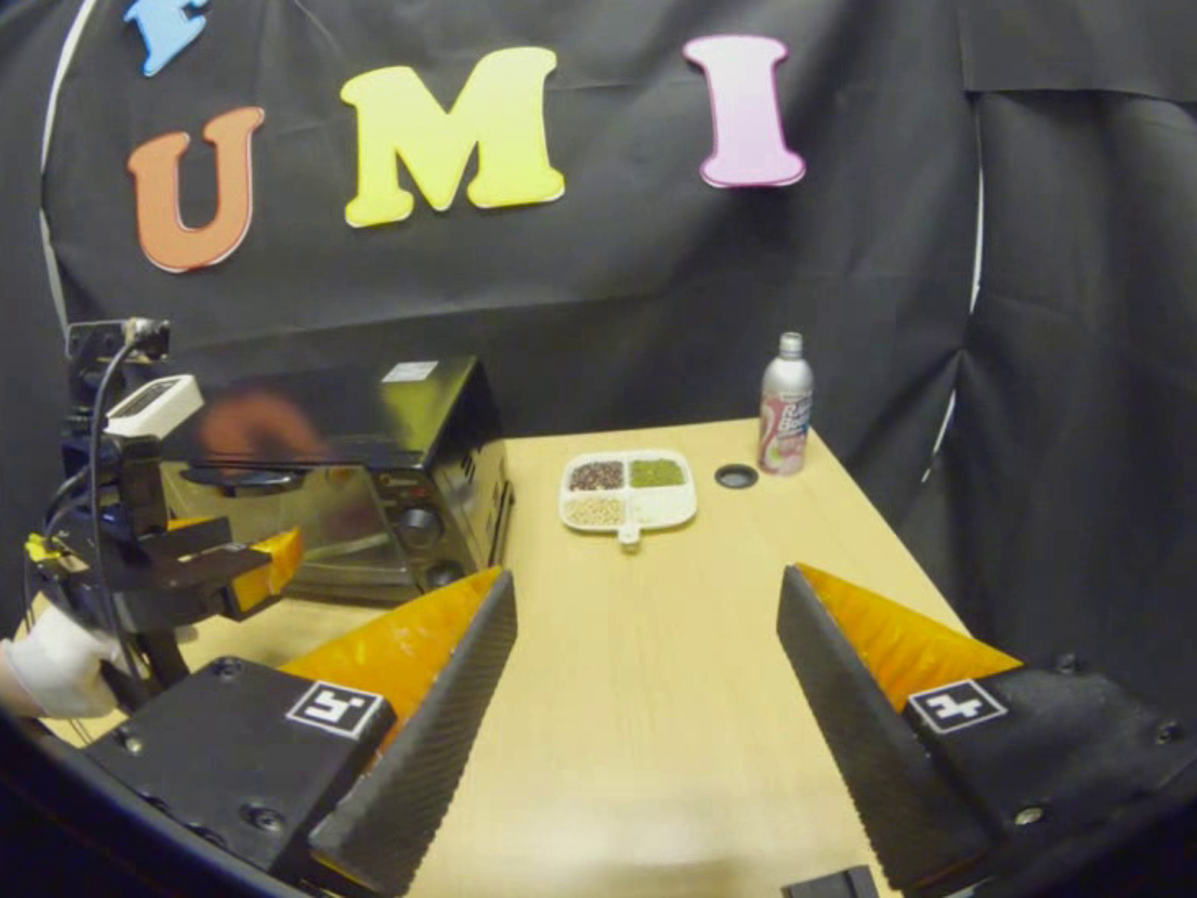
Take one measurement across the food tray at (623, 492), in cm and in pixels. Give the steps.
Actual size ≈ 15.7 cm
Edge pixels: (558, 502), (694, 493)
Size in pixels = √((694 − 558)² + (502 − 493)²) = 136 px
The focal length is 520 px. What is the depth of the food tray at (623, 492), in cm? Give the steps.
Distance from the camera = focal length × actual size / size in pixels = 520 × 15.7 / 136 = 60.0 cm
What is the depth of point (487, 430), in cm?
53.8
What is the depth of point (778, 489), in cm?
59.8
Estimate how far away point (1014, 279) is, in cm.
66.0
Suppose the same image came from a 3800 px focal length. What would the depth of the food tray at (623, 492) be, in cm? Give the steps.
Distance from the camera = focal length × actual size / size in pixels = 3800 × 15.7 / 136 = 438.7 cm
